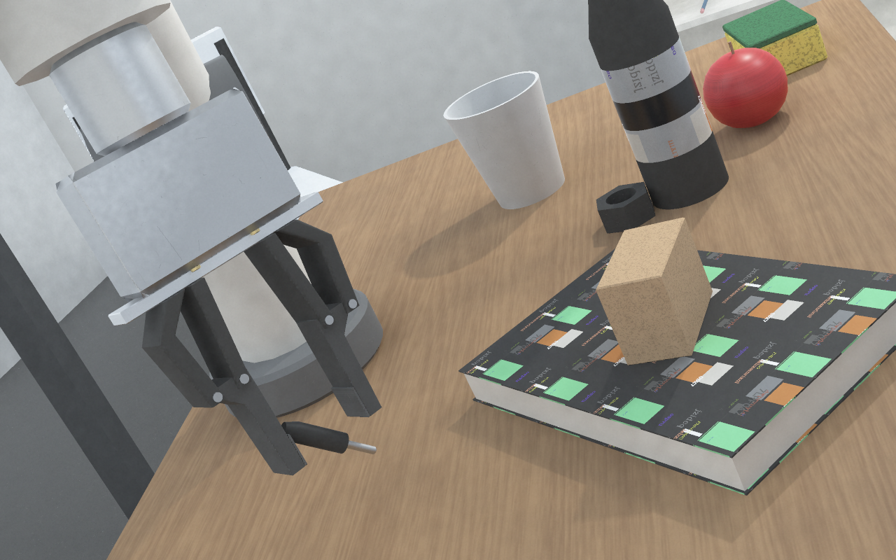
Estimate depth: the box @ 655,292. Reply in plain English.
It's about 60.8 centimeters away.
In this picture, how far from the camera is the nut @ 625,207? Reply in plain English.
Close to 84.6 centimeters.
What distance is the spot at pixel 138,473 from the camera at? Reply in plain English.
Somewhere near 240.4 centimeters.
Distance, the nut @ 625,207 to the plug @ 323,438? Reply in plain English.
They're about 37.4 centimeters apart.
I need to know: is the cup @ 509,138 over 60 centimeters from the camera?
yep
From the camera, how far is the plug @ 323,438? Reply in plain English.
The depth is 55.1 centimeters.
